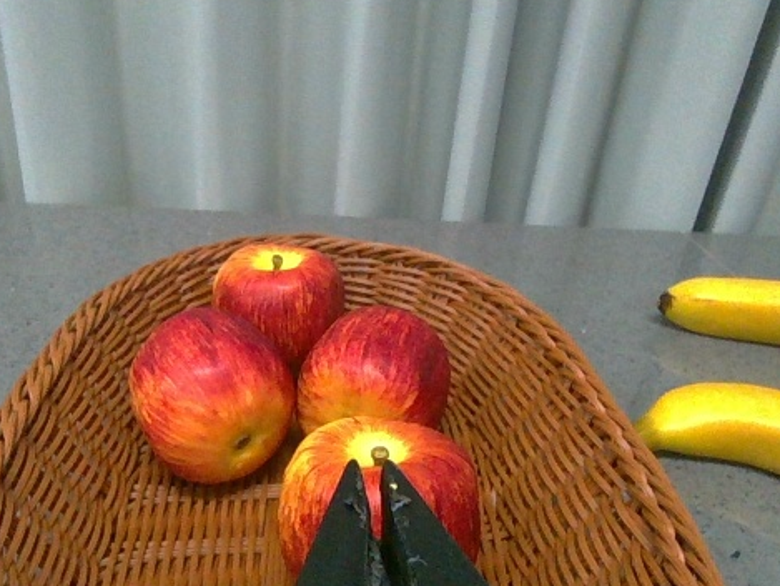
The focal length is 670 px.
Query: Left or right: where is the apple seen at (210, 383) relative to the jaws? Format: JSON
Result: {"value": "left"}
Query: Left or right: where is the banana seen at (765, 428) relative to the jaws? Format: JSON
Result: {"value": "right"}
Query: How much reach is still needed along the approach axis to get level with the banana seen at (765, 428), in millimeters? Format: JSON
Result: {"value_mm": 173}
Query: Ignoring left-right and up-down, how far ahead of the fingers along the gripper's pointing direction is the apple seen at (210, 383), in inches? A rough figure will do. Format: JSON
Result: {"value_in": 5}
